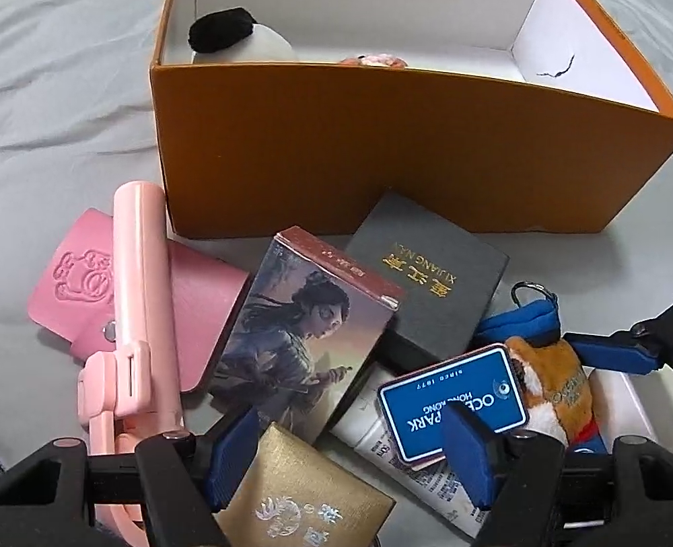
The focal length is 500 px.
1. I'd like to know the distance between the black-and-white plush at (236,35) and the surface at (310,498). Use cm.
Approx. 22 cm
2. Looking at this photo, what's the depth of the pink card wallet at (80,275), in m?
Approx. 0.24 m
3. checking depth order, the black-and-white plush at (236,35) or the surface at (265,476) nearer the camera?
The surface at (265,476)
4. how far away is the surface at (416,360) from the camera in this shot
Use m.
Approx. 0.22 m
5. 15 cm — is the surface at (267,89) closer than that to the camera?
No
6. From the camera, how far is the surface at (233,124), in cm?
Approx. 21 cm
